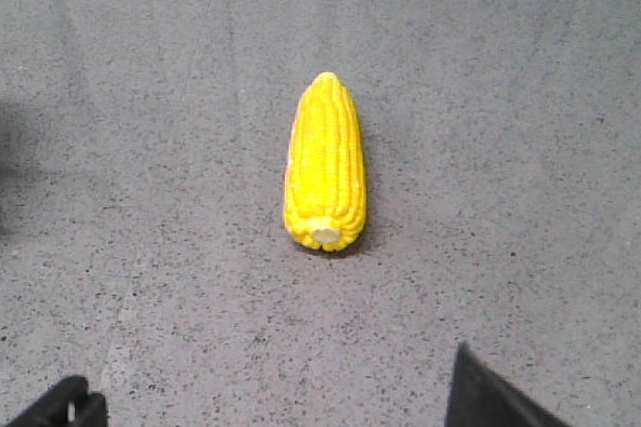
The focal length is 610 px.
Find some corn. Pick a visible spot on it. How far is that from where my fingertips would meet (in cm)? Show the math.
Where the fingertips would meet: at (276, 415), depth ~ 11.7 cm
Corn: at (324, 176), depth ~ 37.6 cm
Ahead = object depth - fingertip depth = 37.6 - 11.7 = 25.9 cm
Right of the fingertips ~ 3.6 cm
Down from the fingertips ~ -7.5 cm
Straight-line distance = sqrt(ahead**2 + right**2 + down**2) = sqrt(25.9**2 + 3.6**2 + (-7.5)**2) = 27.2 cm
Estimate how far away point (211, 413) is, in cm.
31.5
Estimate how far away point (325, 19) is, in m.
0.61
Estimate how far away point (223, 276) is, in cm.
37.9
